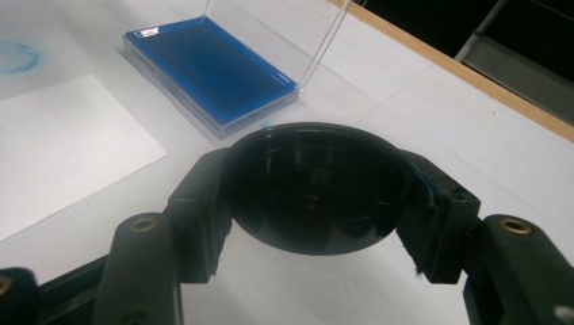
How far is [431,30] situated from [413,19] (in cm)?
11.7

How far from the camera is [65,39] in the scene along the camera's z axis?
25.3cm

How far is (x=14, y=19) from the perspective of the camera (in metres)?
0.256

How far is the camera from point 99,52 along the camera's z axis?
25.2 centimetres

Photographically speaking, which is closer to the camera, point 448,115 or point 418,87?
point 448,115

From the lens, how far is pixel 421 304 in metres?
0.171

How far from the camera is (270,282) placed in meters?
0.161

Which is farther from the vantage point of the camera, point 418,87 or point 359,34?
point 359,34

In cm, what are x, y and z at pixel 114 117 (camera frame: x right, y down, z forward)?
(-12.4, -3.2, 21.0)

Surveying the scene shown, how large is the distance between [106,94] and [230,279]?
171mm

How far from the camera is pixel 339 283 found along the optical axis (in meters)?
0.168

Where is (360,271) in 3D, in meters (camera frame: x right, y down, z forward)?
(0.044, 0.065, 0.176)

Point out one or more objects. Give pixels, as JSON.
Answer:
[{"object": "round black disc", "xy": [314, 186]}]

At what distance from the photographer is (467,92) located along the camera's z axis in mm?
347

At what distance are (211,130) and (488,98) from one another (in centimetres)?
32.8

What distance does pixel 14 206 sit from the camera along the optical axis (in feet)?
0.514

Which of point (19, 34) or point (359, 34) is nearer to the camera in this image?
point (19, 34)

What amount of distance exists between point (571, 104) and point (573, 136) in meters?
1.314
